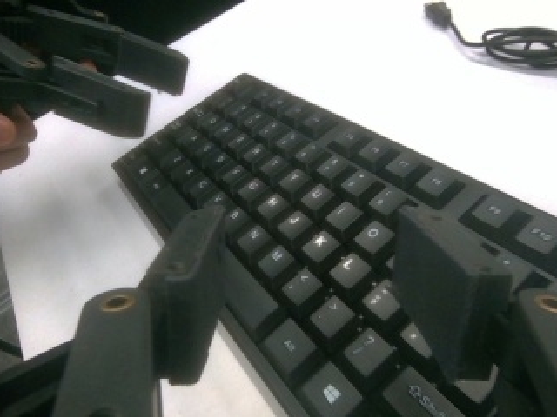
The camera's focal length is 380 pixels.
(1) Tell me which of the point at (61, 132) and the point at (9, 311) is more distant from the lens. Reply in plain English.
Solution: Looking at the point at (61, 132) and the point at (9, 311), the one further back is the point at (9, 311).
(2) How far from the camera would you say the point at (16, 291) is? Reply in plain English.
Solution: In camera coordinates, the point at (16, 291) has a depth of 9.3 in.
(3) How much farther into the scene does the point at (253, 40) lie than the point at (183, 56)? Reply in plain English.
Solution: The camera's distance to the point at (253, 40) is greater than its distance to the point at (183, 56) by 6.7 in.
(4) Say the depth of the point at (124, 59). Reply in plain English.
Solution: The z-distance from the camera to the point at (124, 59) is 8.7 in.
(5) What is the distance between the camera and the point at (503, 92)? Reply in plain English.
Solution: The z-distance from the camera to the point at (503, 92) is 9.3 in.
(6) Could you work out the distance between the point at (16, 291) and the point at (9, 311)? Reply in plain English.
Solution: The distance separating the point at (16, 291) and the point at (9, 311) is roughly 44.2 in.
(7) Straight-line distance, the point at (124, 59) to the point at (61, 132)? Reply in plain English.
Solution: As the crow flies, the point at (124, 59) to the point at (61, 132) is 7.6 in.
